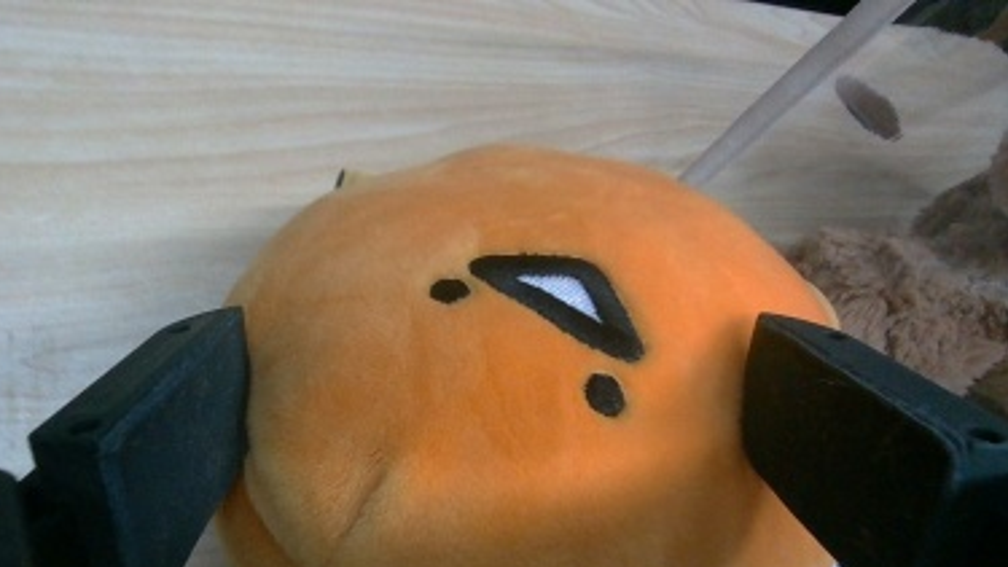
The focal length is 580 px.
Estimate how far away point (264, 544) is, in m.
0.090
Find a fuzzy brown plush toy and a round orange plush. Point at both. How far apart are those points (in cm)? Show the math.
Fuzzy brown plush toy: at (912, 286), depth ~ 20.3 cm
Round orange plush: at (501, 490), depth ~ 8.2 cm
Offset in the image plane ~ 16.2 cm
Depth offset = 20.3 - 8.2 = 12.1 cm
Total distance = sqrt(offset in the image plane**2 + depth offset**2) = sqrt(16.2**2 + 12.1**2) = 20.2 cm
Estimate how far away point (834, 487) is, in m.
0.075
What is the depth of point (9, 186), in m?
0.169
